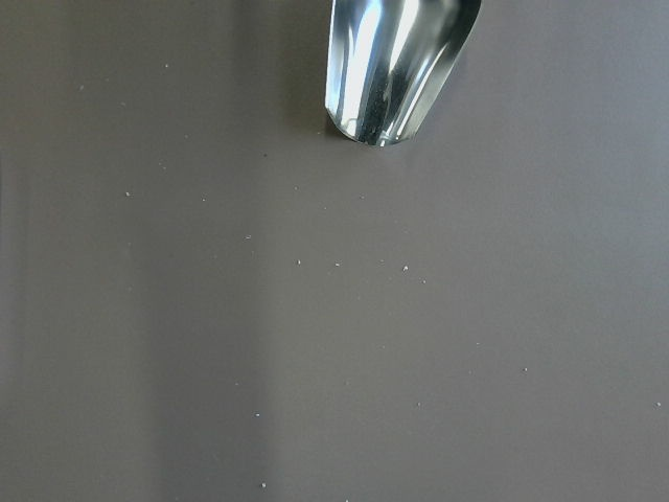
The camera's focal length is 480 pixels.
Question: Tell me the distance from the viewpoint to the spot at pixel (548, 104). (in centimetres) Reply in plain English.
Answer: The distance from the camera to the spot at pixel (548, 104) is 36.0 cm.

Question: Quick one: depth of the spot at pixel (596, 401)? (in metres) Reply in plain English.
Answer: The spot at pixel (596, 401) sits 0.374 m from the camera.

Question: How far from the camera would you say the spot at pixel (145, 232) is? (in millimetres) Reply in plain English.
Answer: The depth of the spot at pixel (145, 232) is 364 mm.

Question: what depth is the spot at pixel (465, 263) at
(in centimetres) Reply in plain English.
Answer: From the lens, the spot at pixel (465, 263) is about 36.7 cm away.

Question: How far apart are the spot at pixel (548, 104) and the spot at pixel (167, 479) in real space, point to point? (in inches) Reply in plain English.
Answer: The direct distance between the spot at pixel (548, 104) and the spot at pixel (167, 479) works out to 16.1 in.

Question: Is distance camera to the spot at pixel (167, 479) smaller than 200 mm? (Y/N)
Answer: N.

